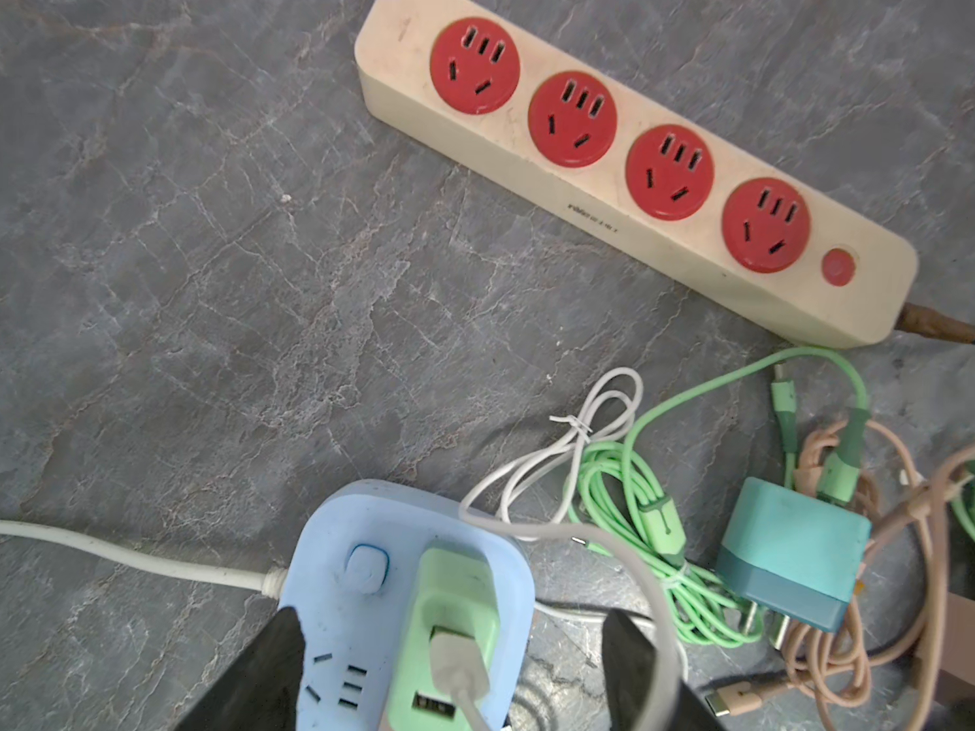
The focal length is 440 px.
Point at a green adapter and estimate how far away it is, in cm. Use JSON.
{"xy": [453, 610], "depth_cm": 12.5}
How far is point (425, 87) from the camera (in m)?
0.177
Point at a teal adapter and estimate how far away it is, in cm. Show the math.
Position in the image: (794, 549)
Edge pixels: (771, 611), (813, 498)
Span in the image = √((813 − 771)² + (611 − 498)²) = 121 px
Actual span ≈ 4.4 cm
Depth = focal length × actual span / span in the image = 440 × 4.4 / 121 = 16.0 cm
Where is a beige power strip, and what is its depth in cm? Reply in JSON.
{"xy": [630, 170], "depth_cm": 17.7}
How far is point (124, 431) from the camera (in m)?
0.197
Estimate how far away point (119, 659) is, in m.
0.194
